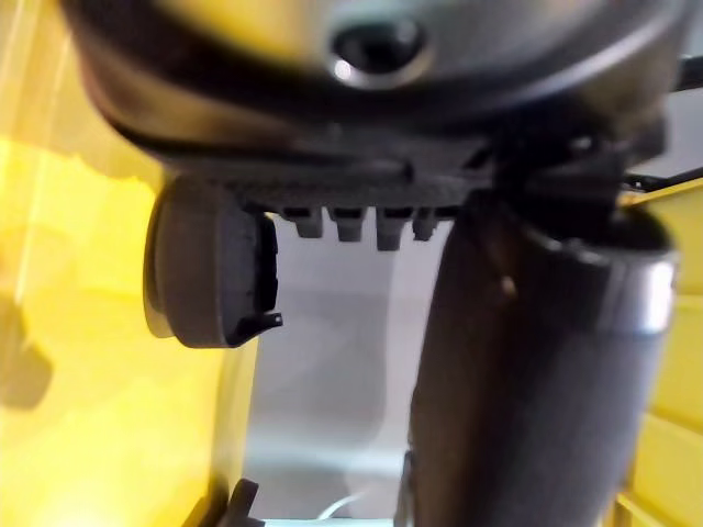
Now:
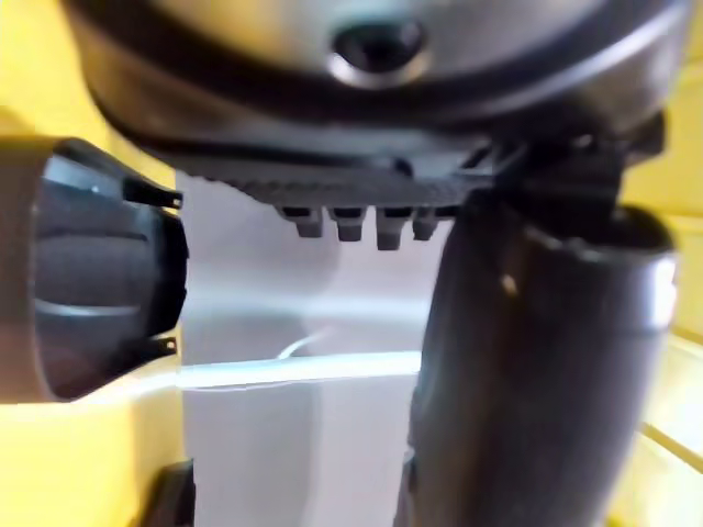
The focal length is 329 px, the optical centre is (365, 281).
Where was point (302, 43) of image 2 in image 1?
moved
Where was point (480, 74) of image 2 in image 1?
on the gripper
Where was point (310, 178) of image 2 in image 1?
on the gripper
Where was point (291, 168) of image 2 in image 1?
on the gripper
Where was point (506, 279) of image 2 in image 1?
on the gripper
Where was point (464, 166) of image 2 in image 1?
on the gripper
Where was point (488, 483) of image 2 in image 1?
on the gripper
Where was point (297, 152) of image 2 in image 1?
on the gripper
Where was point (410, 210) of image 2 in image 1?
on the gripper
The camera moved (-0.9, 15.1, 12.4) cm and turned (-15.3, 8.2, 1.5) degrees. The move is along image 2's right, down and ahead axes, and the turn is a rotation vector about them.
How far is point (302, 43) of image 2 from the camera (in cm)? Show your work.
Same point in image 1: it moved, so can't triangulate
Depth by eye: about 3.9 cm
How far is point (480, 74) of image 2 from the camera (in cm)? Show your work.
Same point in image 1: it moves with the camera, so can't triangulate
Depth by eye: about 4.0 cm
